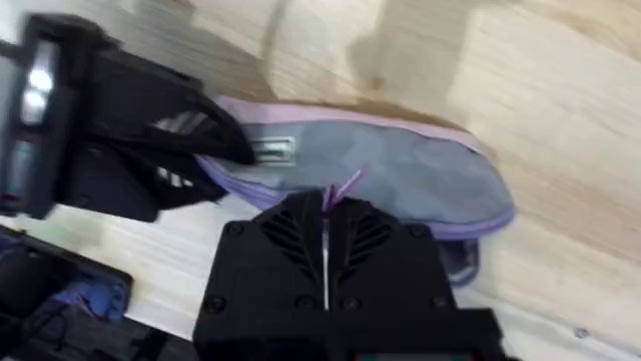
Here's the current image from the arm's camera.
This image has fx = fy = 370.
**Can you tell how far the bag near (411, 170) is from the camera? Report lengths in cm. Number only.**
23.6

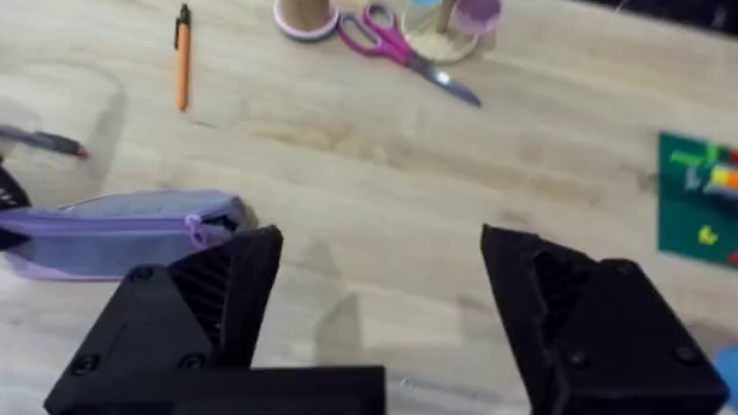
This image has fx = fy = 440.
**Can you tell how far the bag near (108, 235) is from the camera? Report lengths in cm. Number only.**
36.5

